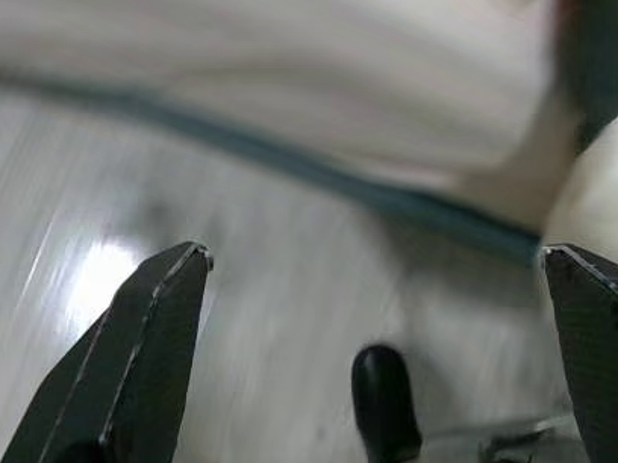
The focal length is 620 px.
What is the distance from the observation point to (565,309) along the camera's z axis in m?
0.10

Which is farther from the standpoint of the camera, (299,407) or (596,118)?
(299,407)

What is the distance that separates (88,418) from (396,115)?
311 millimetres

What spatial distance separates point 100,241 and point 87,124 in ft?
0.42

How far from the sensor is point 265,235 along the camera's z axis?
708mm

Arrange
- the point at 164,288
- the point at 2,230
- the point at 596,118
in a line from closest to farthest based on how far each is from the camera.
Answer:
1. the point at 164,288
2. the point at 596,118
3. the point at 2,230

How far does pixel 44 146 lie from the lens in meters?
0.66

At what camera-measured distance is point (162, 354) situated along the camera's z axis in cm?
8.7

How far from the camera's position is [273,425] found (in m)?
0.69

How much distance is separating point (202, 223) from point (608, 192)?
49.2 centimetres

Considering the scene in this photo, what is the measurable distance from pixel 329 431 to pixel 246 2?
1.759 ft

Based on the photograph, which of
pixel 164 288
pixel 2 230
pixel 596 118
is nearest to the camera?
pixel 164 288

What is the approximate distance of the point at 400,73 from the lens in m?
0.31

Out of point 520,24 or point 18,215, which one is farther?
point 18,215

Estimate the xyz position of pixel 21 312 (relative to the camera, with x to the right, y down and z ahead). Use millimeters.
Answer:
(-286, 80, 633)

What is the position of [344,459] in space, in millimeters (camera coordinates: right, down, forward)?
(40, 254, 710)

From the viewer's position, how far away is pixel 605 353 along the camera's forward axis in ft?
0.29

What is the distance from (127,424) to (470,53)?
26.0 centimetres

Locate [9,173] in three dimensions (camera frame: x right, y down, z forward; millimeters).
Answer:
(-312, -62, 650)

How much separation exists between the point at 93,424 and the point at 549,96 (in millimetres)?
287

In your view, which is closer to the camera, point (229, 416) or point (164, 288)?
point (164, 288)

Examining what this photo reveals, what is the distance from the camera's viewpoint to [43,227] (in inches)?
25.74

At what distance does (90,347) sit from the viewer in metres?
0.08
